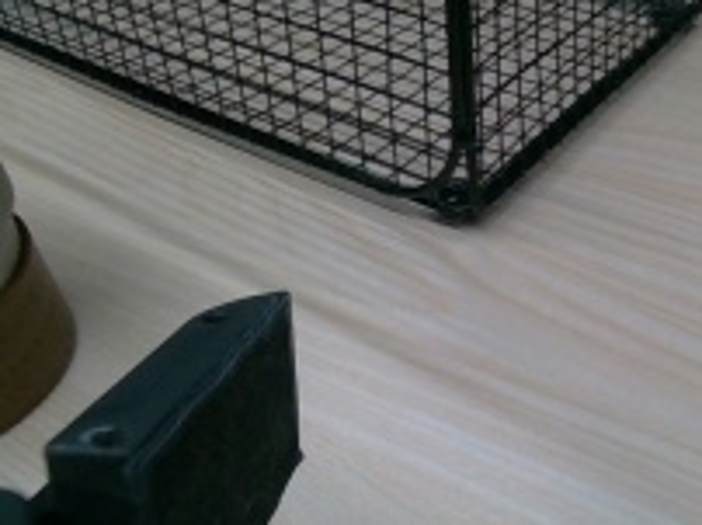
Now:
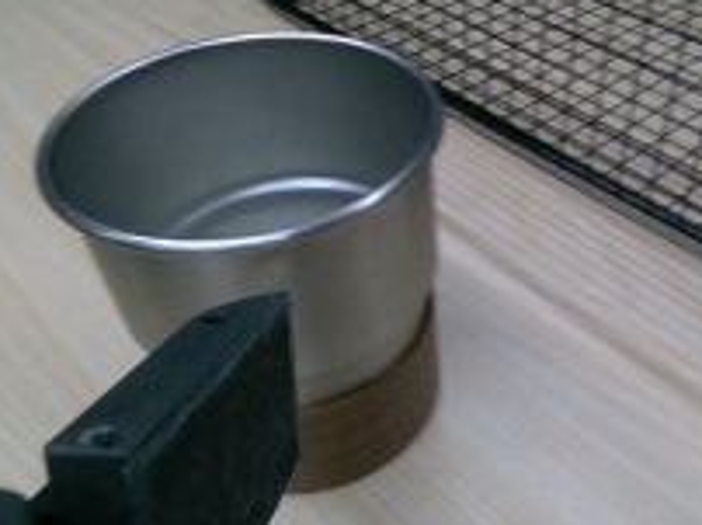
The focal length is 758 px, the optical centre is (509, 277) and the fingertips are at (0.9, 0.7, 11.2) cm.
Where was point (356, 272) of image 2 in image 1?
out of view
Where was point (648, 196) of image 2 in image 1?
[310, 147]
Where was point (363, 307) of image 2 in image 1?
out of view
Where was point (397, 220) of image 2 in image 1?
out of view
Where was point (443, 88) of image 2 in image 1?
[114, 74]
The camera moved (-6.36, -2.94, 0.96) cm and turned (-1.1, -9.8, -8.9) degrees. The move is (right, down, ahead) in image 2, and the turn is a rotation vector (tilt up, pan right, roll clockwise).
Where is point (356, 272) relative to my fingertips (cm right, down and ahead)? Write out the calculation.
Match in image 1: out of view, so can't triangulate
Depth ≈ 14.3 cm
Right of the camera = (x - centre x) · depth / focal length = (356 - 509) · 14.3 / 758 = -2.9 cm
Down from the camera = (y - centre y) · depth / focal length = (272 - 277) · 14.3 / 758 = -0.1 cm
From the fingertips = (right, down, depth) - fingertips = (-2.9, -0.1, 14.3) - (0.9, 0.7, 11.2) = (-3.8, -0.8, 3.1) cm
Between the fingers? no
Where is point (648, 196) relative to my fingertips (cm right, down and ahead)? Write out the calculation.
Match in image 1: (310, 147)
Lens distortion: small
Corrected for the turn = (310, 147) rotated by (1.1, 9.8, 8.9) degrees = (466, 117)
Parallax in x = 466 - 648 = -182 px
Pixels from centre = 466 - 509 = -43 px
Depth = (focal length · move right - pixels from centre · move ahead) / parallax = (758 · (-6.36) - (-43) · 0.96) / (-182) = (-4820.88 - (-41.28)) / (-182) = -4779.6 / (-182) = 26.3 cm
Right of the camera = (x - centre x) · depth / focal length = (648 - 509) · 26.3 / 758 = 4.8 cm
Down from the camera = (y - centre y) · depth / focal length = (196 - 277) · 26.3 / 758 = -2.8 cm
From the fingertips = (right, down, depth) - fingertips = (4.8, -2.8, 26.3) - (0.9, 0.7, 11.2) = (3.9, -3.5, 15.1) cm
Between the fingers? no
